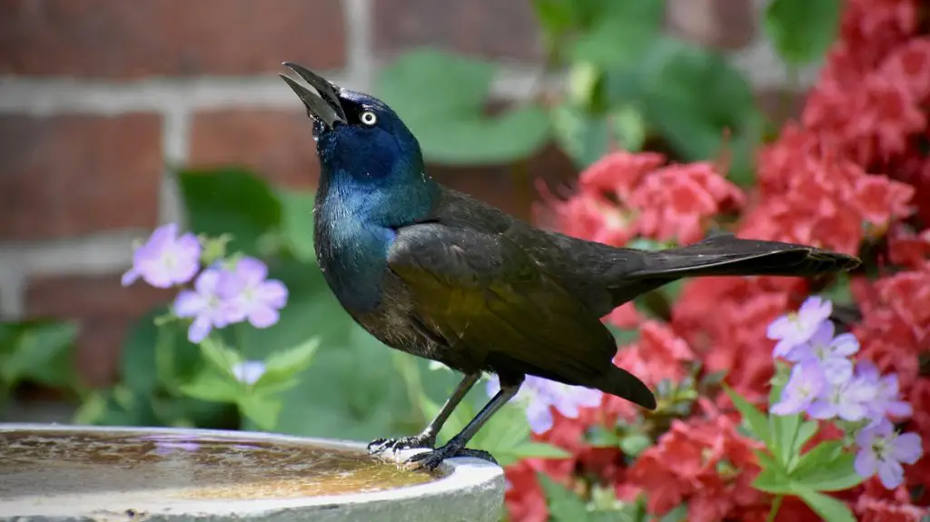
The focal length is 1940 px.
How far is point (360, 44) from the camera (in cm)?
126.2
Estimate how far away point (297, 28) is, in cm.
125.2
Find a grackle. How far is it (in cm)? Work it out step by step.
Pixel: (480, 271)
Opposite edges: (313, 211), (853, 267)
Apparent size = √((853 - 313)² + (267 - 211)²) = 543 px
Physical size ≈ 25.0 cm
Distance = focal length × physical size / apparent size = 1940 × 25.0 / 543 = 89.3 cm
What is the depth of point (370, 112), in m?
0.921
